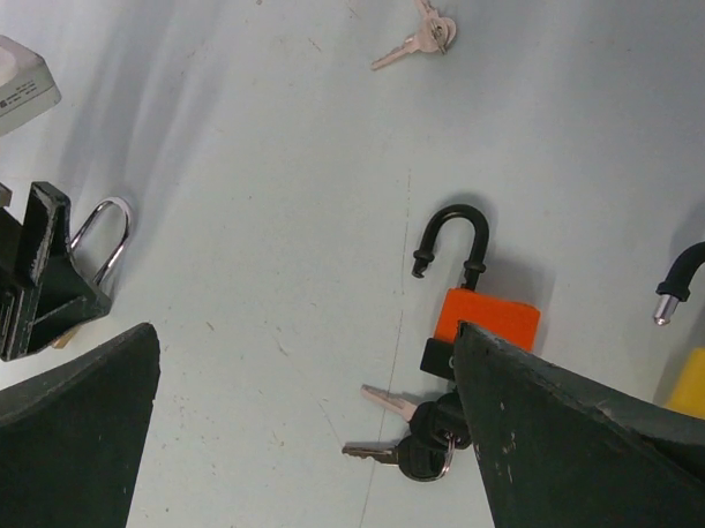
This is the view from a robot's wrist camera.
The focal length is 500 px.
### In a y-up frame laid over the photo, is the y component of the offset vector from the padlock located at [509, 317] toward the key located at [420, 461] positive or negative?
Negative

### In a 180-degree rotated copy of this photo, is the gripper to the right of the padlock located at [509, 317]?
Yes

